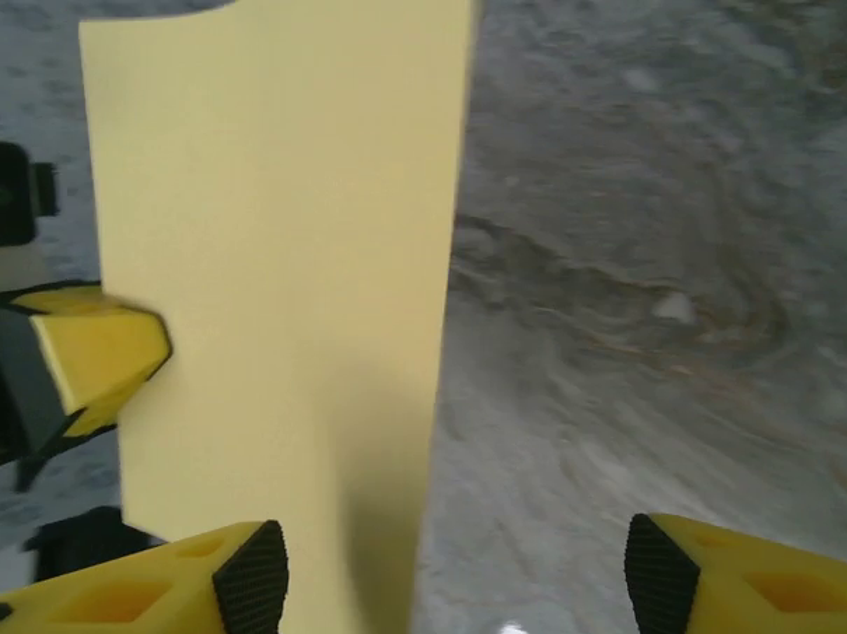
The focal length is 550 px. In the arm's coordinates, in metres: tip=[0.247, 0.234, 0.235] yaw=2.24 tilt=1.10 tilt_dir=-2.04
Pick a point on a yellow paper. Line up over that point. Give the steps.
Yellow paper: pixel (275, 139)
Where the gripper would land: (767, 592)
Offset right in the image ≈ -0.034 m
Offset up in the image ≈ 0.100 m
Image right, in the arm's axes = (cos(yaw), sin(yaw)) = (cos(2.24), sin(2.24)) = (-0.620, 0.784)
Image up, in the arm's axes = (-sin(yaw), cos(yaw)) = (-0.784, -0.620)
Move = offset right · image right + offset up · image up = -0.034 · (-0.620, 0.784) + 0.100 · (-0.784, -0.620) = (-0.057, -0.089) m
Goal = tip + move = (0.247, 0.234) + (-0.057, -0.089) = (0.190, 0.145) m
Distance to move = √((-0.057)² + (-0.089)²) = 0.106 m
Lined up already (within 0.02 m)? 0.106 ≥ 0.02, so no
